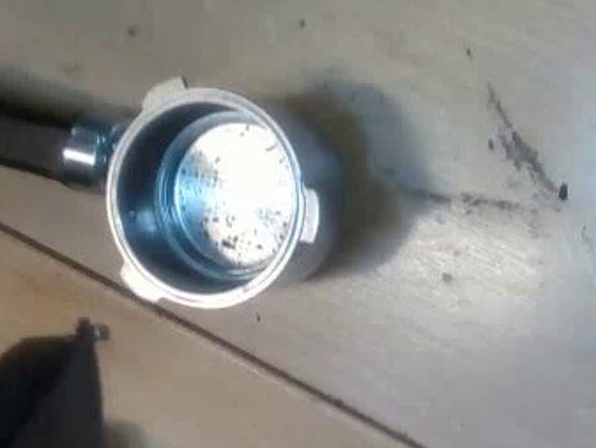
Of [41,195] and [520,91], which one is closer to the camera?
[520,91]

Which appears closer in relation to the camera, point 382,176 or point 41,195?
point 382,176

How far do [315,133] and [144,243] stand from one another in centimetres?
5.7

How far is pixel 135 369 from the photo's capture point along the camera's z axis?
13.97 inches

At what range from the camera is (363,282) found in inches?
12.32

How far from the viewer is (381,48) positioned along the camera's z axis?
30.5 centimetres

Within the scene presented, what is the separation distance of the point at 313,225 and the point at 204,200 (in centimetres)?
4.6

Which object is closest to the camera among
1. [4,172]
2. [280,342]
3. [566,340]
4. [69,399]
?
[69,399]

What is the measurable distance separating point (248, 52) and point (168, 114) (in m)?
0.04

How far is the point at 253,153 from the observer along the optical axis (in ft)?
1.00

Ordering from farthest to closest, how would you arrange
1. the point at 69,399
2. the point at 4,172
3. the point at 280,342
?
the point at 4,172 > the point at 280,342 > the point at 69,399

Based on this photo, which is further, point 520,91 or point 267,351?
point 267,351

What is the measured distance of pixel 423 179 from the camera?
0.30 metres

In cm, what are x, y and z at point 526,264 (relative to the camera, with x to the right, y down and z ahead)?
(6.1, 1.1, 28.7)

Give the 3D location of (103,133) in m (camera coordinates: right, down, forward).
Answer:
(-0.057, -0.027, 0.330)

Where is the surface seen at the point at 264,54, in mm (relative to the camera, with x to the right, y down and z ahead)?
(-10, -51, 325)

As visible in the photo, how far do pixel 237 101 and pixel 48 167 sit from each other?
0.08 m

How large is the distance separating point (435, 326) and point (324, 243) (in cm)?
4.0

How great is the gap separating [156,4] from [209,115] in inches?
2.35

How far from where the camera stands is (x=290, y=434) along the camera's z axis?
32.7 centimetres

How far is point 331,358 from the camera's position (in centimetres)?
31.9

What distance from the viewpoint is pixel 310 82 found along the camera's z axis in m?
0.32

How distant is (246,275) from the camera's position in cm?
30.0
